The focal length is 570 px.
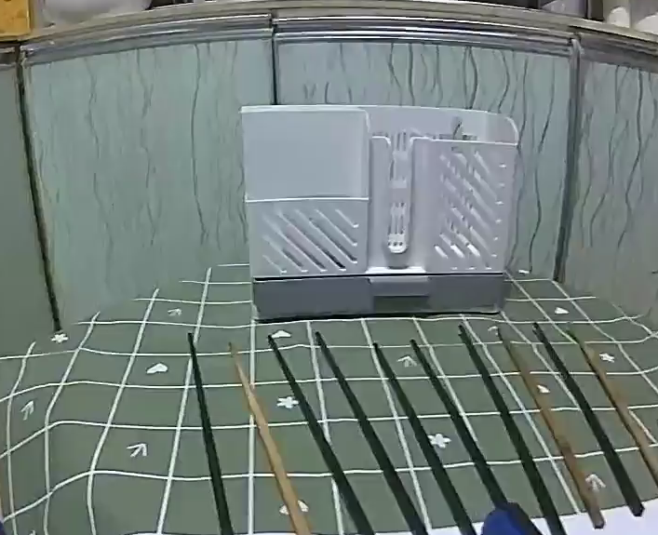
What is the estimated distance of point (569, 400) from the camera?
403 millimetres

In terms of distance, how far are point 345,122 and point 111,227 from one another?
614 mm

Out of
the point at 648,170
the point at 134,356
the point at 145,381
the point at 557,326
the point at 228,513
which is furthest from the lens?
the point at 648,170

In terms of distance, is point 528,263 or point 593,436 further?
point 528,263

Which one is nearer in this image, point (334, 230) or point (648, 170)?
point (334, 230)

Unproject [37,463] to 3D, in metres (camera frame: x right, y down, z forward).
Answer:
(-0.195, 0.129, 0.333)

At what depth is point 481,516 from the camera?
29.1cm

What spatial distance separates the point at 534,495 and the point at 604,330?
10.71 inches

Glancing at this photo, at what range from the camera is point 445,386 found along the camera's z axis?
0.415 metres

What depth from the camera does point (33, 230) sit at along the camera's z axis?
3.137ft

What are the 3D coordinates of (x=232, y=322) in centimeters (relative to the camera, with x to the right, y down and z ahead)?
(-8.6, 4.9, 50.4)

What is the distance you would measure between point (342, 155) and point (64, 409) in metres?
0.302

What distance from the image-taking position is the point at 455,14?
2.515 feet

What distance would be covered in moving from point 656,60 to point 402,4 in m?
0.392

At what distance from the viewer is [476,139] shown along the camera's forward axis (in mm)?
556

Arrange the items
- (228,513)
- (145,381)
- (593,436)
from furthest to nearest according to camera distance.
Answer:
1. (145,381)
2. (593,436)
3. (228,513)

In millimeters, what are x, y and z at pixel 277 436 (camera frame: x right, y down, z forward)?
(-32, 107, 352)

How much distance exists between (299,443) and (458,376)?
5.83 inches

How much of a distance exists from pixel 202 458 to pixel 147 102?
69.4 centimetres

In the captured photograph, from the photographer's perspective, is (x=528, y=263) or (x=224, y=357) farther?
(x=528, y=263)

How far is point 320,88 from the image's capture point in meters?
0.832

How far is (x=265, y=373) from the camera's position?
0.423 metres

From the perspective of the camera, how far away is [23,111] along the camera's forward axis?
89.0 centimetres
